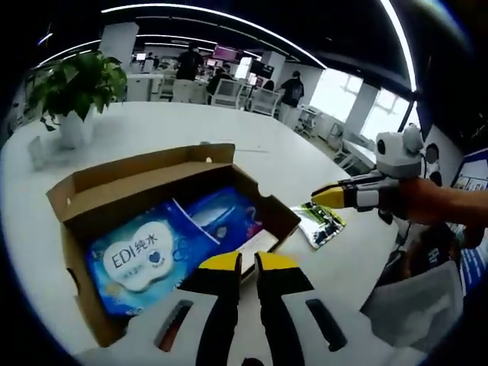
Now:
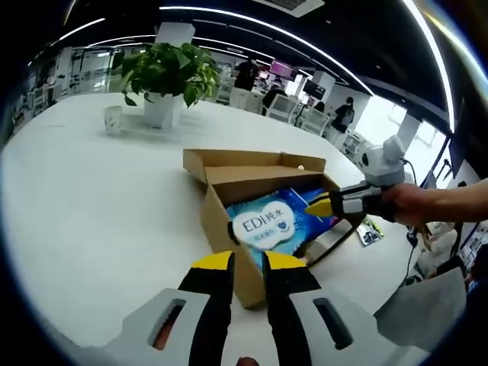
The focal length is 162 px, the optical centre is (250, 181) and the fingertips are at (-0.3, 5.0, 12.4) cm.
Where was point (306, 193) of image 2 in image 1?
[204, 199]
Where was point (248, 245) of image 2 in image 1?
[117, 286]
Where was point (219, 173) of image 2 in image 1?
[85, 199]
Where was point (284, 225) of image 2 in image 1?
[158, 257]
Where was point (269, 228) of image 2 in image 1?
[138, 262]
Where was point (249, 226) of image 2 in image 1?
[118, 261]
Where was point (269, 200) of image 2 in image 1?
[143, 222]
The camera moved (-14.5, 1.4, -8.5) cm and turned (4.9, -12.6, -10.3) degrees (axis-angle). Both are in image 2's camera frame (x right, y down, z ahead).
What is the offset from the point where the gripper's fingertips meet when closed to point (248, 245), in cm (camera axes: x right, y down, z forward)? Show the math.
Match in image 1: (117, 286)
Lens distortion: too large to triangulate
Depth by eye ≈ 21.8 cm
Right of the camera ≈ -0.3 cm
Down from the camera ≈ 9.2 cm
Offset = (right, down, depth) - fingertips = (-0.3, 9.2, 21.8) - (-0.3, 5.0, 12.4) = (0.0, 4.2, 9.4) cm
If I closed now, would that point be between the fingertips? no
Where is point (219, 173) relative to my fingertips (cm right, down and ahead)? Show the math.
Match in image 1: (85, 199)
Lens distortion: too large to triangulate
Depth by eye ≈ 28.6 cm
Right of the camera = (x - centre x) · depth / focal length = (219 - 250) · 28.6 / 162 = -5.5 cm
Down from the camera = (y - centre y) · depth / focal length = (173 - 181) · 28.6 / 162 = -1.4 cm
Offset = (right, down, depth) - fingertips = (-5.5, -1.4, 28.6) - (-0.3, 5.0, 12.4) = (-5.2, -6.4, 16.2) cm
If I closed now, would that point be between the fingertips? no
